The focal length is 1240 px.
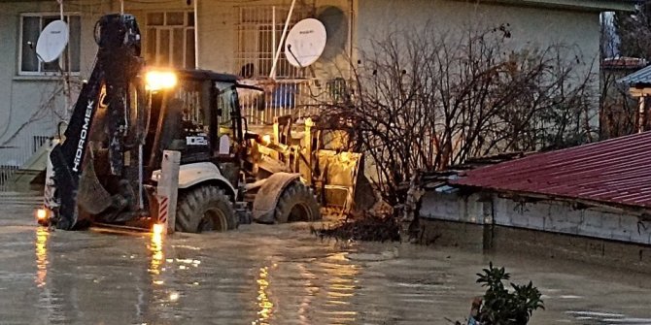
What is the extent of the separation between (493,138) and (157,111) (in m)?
6.64

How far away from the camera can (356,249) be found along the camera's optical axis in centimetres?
1836

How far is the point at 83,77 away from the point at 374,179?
942 centimetres

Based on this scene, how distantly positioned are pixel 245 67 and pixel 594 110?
7.81 meters

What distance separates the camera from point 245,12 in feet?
90.6

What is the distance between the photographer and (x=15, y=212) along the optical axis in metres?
22.7

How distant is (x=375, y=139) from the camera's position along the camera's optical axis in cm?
2238

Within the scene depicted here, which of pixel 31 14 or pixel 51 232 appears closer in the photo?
pixel 51 232

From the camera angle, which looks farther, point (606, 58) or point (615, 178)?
point (606, 58)

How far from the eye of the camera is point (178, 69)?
20.2 m

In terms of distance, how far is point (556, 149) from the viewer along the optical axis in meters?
21.2

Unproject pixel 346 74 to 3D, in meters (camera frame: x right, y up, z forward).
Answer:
(0.44, 1.85, 26.00)

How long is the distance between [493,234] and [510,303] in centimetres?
960

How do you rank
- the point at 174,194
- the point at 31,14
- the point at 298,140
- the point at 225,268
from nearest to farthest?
the point at 225,268 → the point at 174,194 → the point at 298,140 → the point at 31,14

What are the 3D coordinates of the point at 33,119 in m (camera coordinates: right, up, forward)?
(-7.25, 1.06, 30.80)

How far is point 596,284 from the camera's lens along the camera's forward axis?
15.1m

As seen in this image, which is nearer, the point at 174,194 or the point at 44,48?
the point at 174,194

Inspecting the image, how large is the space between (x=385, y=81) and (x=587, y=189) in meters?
8.45

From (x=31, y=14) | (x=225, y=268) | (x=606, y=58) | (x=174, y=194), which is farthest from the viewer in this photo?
(x=606, y=58)

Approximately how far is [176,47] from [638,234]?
1540cm

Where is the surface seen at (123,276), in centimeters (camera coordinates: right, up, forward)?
(-243, -138, 1498)

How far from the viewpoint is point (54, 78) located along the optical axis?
30.1m

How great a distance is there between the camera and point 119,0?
1144 inches
